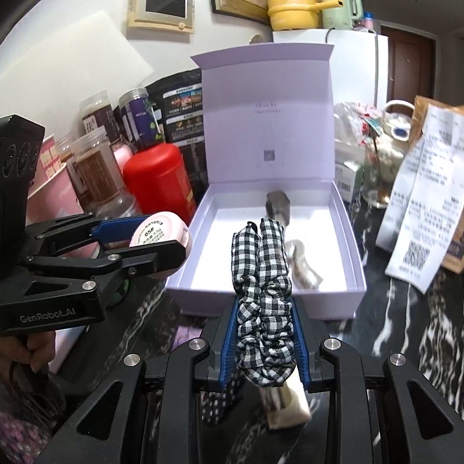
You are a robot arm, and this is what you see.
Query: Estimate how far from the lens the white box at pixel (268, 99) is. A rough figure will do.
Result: 0.30 meters
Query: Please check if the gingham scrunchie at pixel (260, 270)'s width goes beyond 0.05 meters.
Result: no
